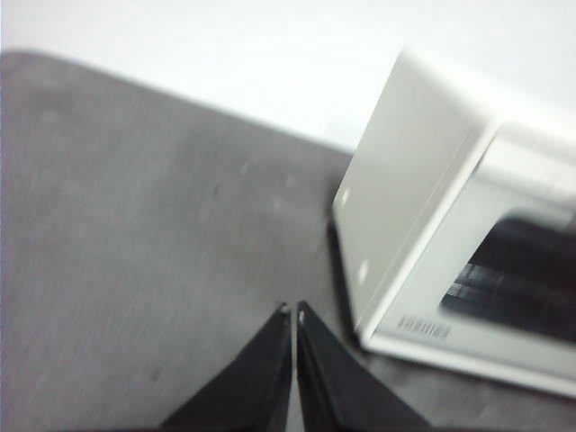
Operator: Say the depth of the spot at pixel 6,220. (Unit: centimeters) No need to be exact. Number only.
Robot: 32
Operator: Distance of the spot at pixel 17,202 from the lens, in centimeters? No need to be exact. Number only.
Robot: 34
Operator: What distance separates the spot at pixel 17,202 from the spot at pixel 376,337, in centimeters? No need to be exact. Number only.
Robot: 31
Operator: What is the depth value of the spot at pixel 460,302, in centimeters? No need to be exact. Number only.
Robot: 29
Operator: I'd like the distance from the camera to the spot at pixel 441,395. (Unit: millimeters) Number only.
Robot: 325
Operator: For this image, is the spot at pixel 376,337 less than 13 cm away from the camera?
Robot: nope
